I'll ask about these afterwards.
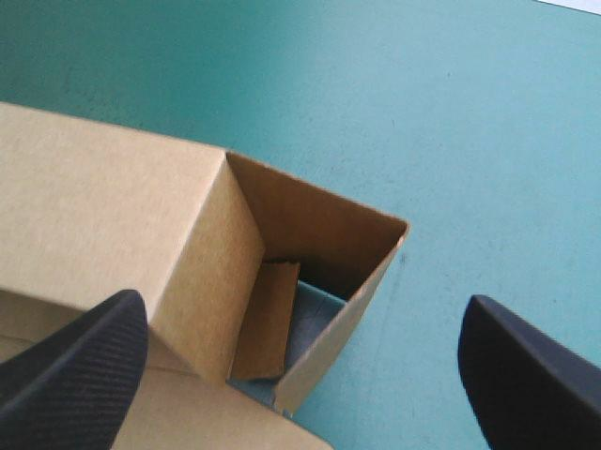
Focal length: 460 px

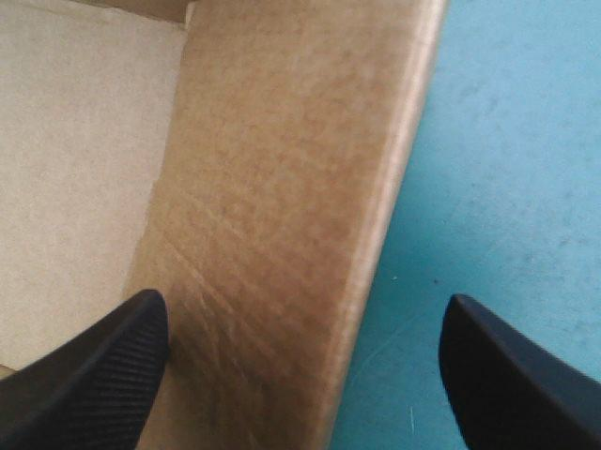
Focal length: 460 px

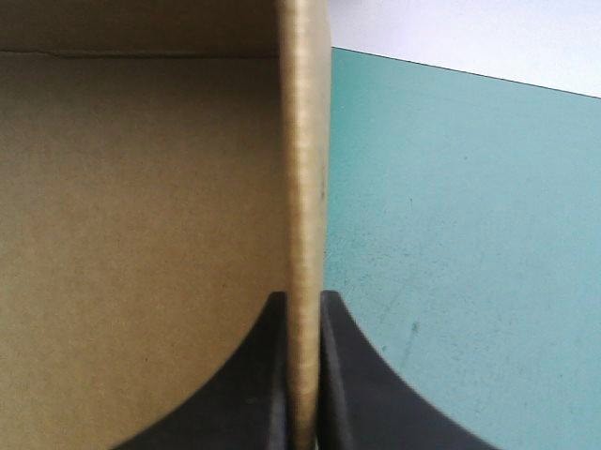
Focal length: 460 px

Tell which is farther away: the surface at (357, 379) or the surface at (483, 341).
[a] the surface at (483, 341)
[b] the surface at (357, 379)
[a]
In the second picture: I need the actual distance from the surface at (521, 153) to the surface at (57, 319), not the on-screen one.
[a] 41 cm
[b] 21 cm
[b]
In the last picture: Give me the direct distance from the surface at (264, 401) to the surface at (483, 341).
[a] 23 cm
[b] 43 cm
[b]
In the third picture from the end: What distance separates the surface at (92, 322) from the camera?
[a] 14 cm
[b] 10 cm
[b]
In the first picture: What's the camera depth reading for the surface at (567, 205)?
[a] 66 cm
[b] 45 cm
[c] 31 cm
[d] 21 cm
[b]
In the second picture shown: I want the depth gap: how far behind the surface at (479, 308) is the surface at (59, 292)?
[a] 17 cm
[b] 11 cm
[b]
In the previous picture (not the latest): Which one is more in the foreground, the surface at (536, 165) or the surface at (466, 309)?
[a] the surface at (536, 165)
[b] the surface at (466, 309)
[b]
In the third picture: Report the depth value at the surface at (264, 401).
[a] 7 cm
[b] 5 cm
[a]
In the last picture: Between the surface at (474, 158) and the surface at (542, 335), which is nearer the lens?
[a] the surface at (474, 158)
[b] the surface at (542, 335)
[b]
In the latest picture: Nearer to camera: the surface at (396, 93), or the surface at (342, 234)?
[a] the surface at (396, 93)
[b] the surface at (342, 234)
[b]
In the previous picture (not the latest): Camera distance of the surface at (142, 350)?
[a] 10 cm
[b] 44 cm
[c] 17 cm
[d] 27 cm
[a]
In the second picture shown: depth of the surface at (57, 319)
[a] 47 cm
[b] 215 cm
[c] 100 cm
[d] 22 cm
[d]
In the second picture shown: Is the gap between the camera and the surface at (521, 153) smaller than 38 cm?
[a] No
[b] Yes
[b]
